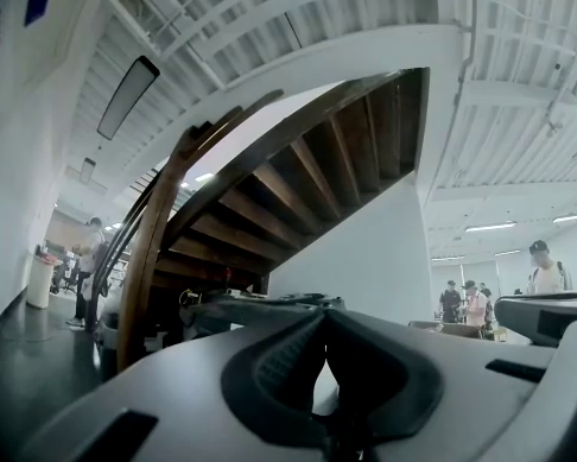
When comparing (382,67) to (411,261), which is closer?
(382,67)

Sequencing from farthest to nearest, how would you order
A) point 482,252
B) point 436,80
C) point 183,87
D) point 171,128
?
1. point 482,252
2. point 171,128
3. point 183,87
4. point 436,80

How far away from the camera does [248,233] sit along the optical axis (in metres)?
1.758

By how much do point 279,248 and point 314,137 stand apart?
1.406 meters

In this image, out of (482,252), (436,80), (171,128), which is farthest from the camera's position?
(482,252)

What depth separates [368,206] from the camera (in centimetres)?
201.6

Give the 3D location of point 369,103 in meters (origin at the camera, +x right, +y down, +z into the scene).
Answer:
(0.537, -0.900, 1.001)

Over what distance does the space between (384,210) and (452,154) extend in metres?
1.209

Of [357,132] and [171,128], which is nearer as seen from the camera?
[357,132]

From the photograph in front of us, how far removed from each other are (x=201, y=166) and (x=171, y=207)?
42.2 cm

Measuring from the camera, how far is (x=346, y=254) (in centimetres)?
199.4

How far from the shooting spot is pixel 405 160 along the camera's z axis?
1756 millimetres

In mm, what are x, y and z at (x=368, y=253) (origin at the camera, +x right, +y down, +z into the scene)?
(891, 265, 1882)

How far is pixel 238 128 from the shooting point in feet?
4.122

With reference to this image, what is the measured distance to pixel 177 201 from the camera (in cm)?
156.1

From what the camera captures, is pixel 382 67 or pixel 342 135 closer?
pixel 382 67

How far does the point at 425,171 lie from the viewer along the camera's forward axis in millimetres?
1623

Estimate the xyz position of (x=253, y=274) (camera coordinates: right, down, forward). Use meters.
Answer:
(-0.482, 0.595, 2.456)

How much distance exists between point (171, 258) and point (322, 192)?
58.27 inches

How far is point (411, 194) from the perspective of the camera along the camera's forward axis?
1.851 meters

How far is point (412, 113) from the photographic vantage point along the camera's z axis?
3.837 feet

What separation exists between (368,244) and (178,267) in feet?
6.469

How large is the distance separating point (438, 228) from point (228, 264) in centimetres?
469.5
